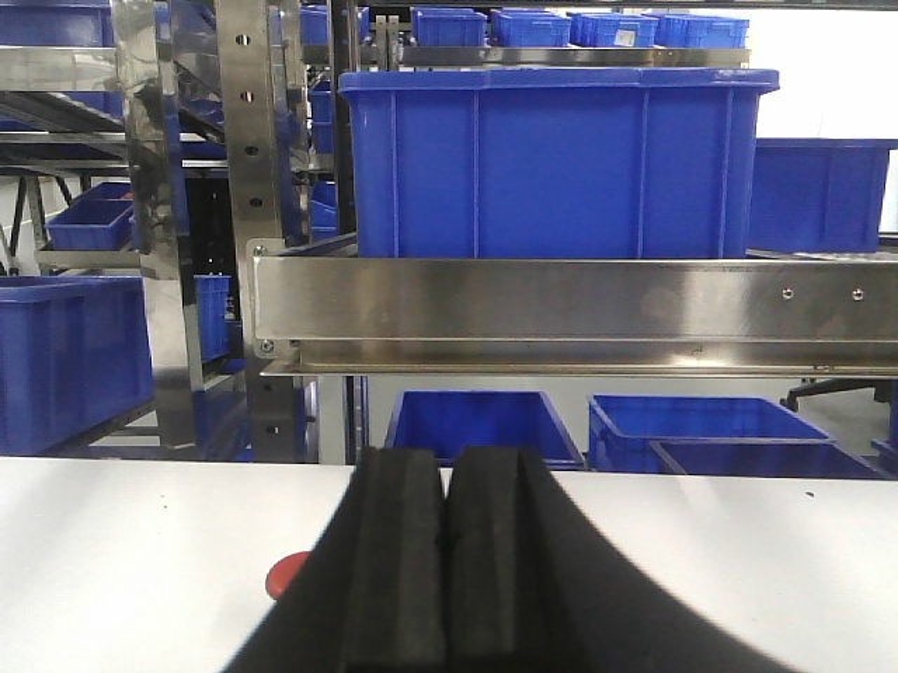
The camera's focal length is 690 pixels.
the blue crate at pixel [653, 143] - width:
15.3 cm
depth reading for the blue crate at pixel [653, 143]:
58.2 cm
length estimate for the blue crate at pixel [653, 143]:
33.4 cm
